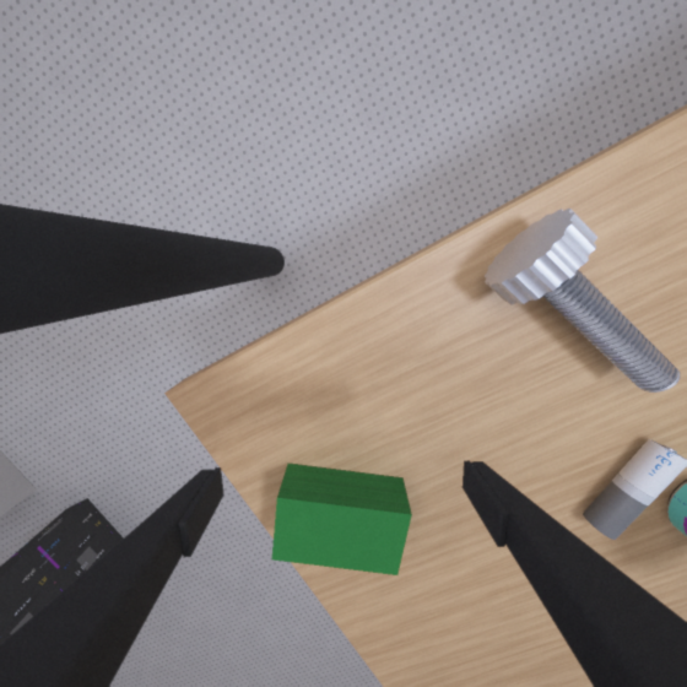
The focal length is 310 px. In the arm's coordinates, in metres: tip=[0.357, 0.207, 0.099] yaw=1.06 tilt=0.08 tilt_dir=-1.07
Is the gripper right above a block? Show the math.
Block: pixel (341, 519)
Where the gripper would land: (347, 374)
Error right in the image ≈ -0.005 m
Error up in the image ≈ -0.084 m
Image right, in the arm's axes = (cos(yaw), sin(yaw)) = (cos(1.06), sin(1.06)) = (0.489, 0.872)
Image up, in the arm's axes = (-sin(yaw), cos(yaw)) = (-0.872, 0.489)
Move = error right × image right + error up × image up = -0.005 × (0.489, 0.872) + (-0.084) × (-0.872, 0.489) = (0.071, -0.045) m
Goal = tip + move = (0.357, 0.207) + (0.071, -0.045) = (0.428, 0.162) m
Distance to move = √(0.071² + (-0.045)²) = 0.084 m
Lined up (within 0.02 m)? 0.084 ≥ 0.02, so no
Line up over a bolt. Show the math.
Bolt: pixel (577, 298)
Where the gripper would land: (347, 374)
Error right in the image ≈ 0.118 m
Error up in the image ≈ 0.052 m
Image right, in the arm's axes = (cos(yaw), sin(yaw)) = (cos(1.06), sin(1.06)) = (0.489, 0.872)
Image up, in the arm's axes = (-sin(yaw), cos(yaw)) = (-0.872, 0.489)
Move = error right × image right + error up × image up = 0.118 × (0.489, 0.872) + 0.052 × (-0.872, 0.489) = (0.012, 0.128) m
Goal = tip + move = (0.357, 0.207) + (0.012, 0.128) = (0.369, 0.335) m
Distance to move = √(0.012² + 0.128²) = 0.129 m
Lined up already (within 0.02 m)? 0.129 ≥ 0.02, so no
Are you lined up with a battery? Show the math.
Battery: pixel (634, 488)
Where the gripper would land: (347, 374)
Error right in the image ≈ 0.187 m
Error up in the image ≈ -0.074 m
Image right, in the arm's axes = (cos(yaw), sin(yaw)) = (cos(1.06), sin(1.06)) = (0.489, 0.872)
Image up, in the arm's axes = (-sin(yaw), cos(yaw)) = (-0.872, 0.489)
Move = error right × image right + error up × image up = 0.187 × (0.489, 0.872) + (-0.074) × (-0.872, 0.489) = (0.156, 0.127) m
Goal = tip + move = (0.357, 0.207) + (0.156, 0.127) = (0.513, 0.334) m
Distance to move = √(0.156² + 0.127²) = 0.201 m
Lined up (within 0.02 m)? 0.201 ≥ 0.02, so no
